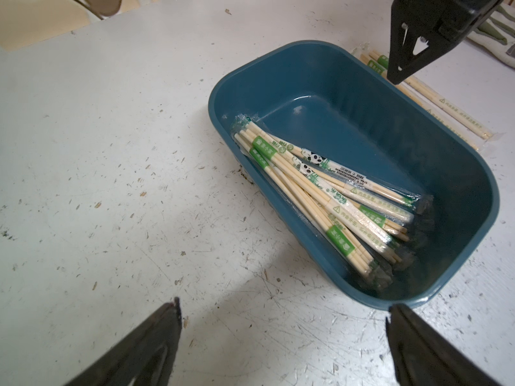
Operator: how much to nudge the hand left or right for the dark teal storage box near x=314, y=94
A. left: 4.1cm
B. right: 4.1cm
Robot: B.
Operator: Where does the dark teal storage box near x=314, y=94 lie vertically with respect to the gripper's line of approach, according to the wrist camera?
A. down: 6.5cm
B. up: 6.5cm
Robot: B.
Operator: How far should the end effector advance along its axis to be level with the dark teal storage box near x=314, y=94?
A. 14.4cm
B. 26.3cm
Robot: B.
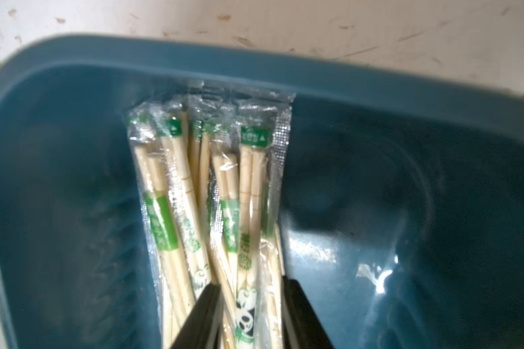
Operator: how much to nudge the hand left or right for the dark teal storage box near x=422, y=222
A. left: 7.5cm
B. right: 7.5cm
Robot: B.
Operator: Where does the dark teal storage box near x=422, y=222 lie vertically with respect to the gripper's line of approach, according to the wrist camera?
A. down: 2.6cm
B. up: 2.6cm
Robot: B.
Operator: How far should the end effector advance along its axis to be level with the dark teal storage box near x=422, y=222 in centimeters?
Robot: 1.5cm
